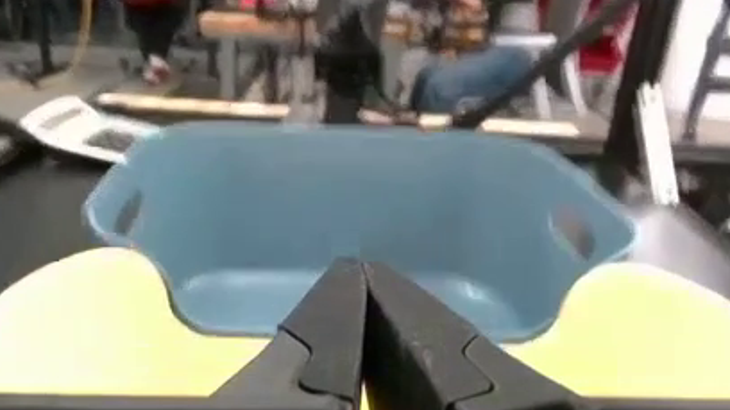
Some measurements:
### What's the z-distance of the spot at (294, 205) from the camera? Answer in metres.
about 0.461 metres

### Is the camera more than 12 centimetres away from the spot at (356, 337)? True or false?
false

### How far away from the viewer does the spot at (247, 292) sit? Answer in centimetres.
about 45.6 centimetres

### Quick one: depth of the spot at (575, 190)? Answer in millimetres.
about 418 millimetres

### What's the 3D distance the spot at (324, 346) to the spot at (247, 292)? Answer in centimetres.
about 39.9 centimetres

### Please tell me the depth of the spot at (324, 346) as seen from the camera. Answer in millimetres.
about 71 millimetres

